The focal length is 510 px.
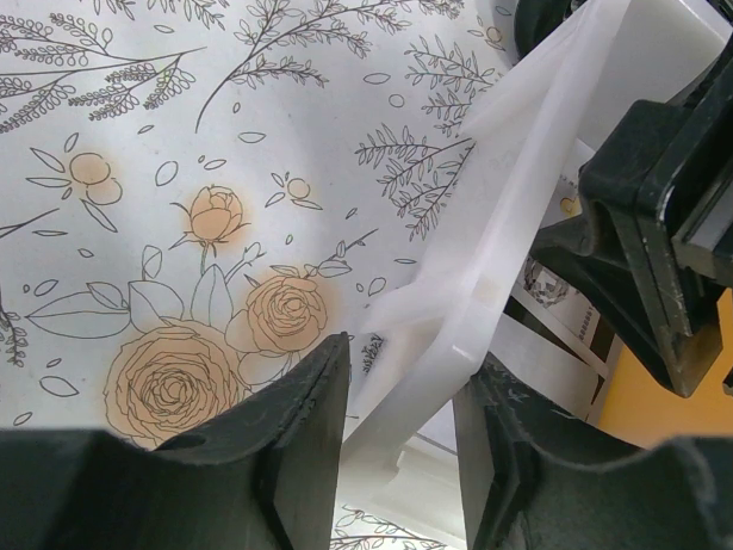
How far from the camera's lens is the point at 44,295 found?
0.154m

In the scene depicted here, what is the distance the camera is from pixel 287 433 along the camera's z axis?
7.8 centimetres

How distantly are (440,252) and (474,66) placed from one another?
0.293 ft

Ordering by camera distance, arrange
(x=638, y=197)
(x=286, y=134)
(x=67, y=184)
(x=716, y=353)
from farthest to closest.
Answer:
(x=286, y=134) > (x=67, y=184) > (x=716, y=353) > (x=638, y=197)

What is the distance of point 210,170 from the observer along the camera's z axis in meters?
0.175

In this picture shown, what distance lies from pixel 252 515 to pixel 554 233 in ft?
0.438

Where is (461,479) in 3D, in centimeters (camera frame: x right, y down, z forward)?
(2.4, 5.0, 12.3)

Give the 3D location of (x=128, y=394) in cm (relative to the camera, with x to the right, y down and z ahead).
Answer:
(-7.0, 3.5, 15.6)

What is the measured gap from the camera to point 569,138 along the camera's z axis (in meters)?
0.125

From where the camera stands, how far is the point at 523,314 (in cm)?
19.6

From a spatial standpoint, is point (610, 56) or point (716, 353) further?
point (610, 56)

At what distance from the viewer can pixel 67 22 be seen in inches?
6.64

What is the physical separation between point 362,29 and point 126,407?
159 mm

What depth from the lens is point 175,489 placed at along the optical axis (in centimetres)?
4.6

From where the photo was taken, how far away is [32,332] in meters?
0.152

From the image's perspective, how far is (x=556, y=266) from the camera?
0.561 feet

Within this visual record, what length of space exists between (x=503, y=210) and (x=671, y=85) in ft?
0.334

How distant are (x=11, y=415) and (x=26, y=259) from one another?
4.4 cm

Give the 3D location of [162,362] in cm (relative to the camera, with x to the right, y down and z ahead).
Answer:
(-6.2, 2.7, 16.1)

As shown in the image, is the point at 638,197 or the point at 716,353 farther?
the point at 716,353

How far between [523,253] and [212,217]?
0.342 ft

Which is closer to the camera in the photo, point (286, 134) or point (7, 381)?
point (7, 381)

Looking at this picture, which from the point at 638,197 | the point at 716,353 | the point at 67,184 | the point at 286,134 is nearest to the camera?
the point at 638,197
